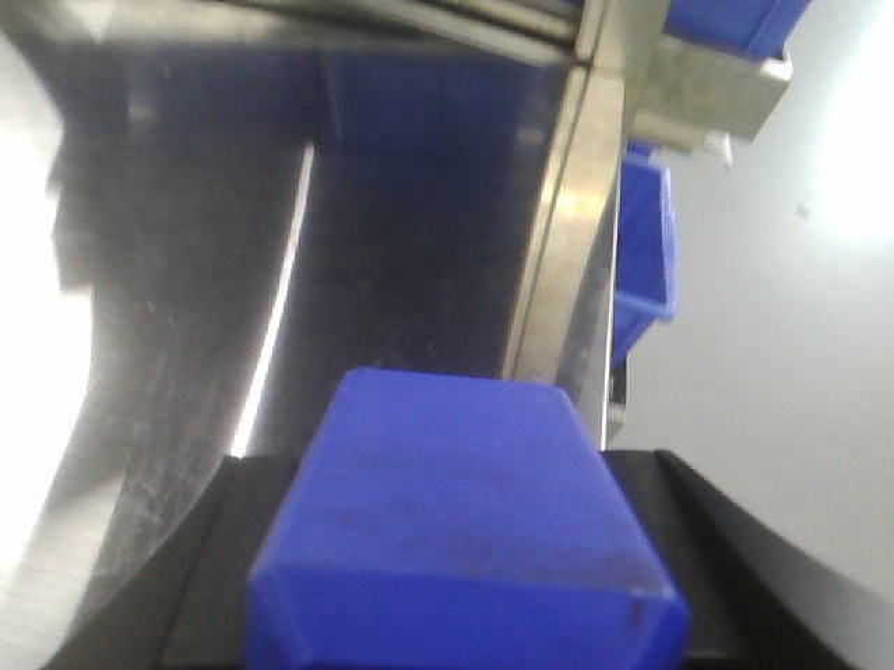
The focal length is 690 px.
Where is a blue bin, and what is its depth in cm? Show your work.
Pixel: (454, 531)
Opposite edges: (275, 519), (636, 519)
Apparent span = 636 − 275 = 361 px
True span ≈ 3.9 cm
Depth = focal length × true span / apparent span = 690 × 3.9 / 361 = 7.5 cm
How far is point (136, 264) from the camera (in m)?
0.391
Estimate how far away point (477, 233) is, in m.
0.435
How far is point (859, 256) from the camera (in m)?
1.597
